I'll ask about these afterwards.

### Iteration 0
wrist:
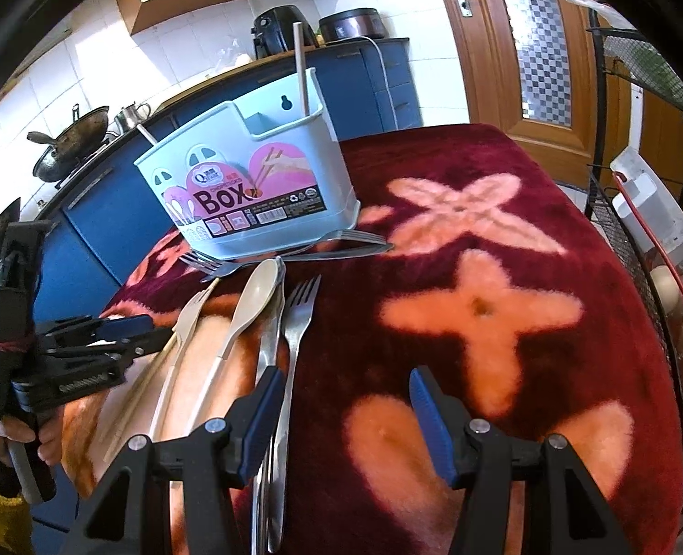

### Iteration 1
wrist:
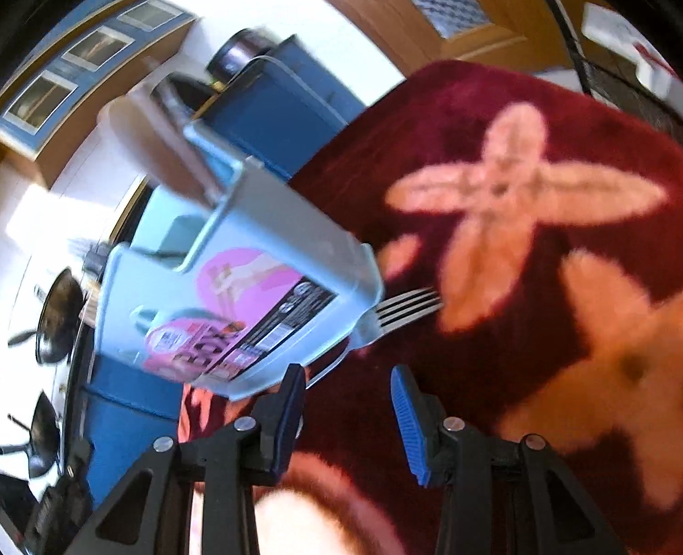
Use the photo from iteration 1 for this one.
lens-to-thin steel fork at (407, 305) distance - 143mm
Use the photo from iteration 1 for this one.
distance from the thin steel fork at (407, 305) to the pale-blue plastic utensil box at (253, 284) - 78mm
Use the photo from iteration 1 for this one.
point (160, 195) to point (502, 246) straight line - 199mm
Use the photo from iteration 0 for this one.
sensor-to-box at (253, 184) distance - 211mm
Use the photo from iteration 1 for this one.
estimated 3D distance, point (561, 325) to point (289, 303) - 129mm
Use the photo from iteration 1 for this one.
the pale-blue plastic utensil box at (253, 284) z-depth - 134mm
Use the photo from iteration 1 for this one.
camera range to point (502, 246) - 120mm
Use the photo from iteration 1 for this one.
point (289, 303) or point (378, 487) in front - point (378, 487)
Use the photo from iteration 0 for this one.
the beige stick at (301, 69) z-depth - 141mm
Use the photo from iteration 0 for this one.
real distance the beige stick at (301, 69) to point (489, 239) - 170mm
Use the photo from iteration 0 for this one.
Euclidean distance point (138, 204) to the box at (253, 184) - 613mm
